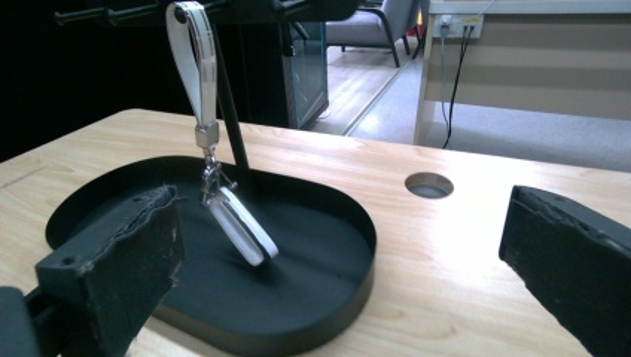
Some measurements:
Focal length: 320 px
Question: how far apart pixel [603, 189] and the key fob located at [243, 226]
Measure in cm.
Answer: The Euclidean distance from pixel [603, 189] to the key fob located at [243, 226] measures 34 centimetres.

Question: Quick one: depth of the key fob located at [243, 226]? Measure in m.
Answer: From the lens, the key fob located at [243, 226] is about 0.24 metres away.

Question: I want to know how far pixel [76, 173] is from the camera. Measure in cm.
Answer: Pixel [76, 173] appears at a camera distance of 41 centimetres.

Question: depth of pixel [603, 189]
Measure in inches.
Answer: The camera is separated from pixel [603, 189] by 12 inches.

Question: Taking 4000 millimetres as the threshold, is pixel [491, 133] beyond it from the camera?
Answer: No.

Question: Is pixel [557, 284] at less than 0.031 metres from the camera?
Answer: No.

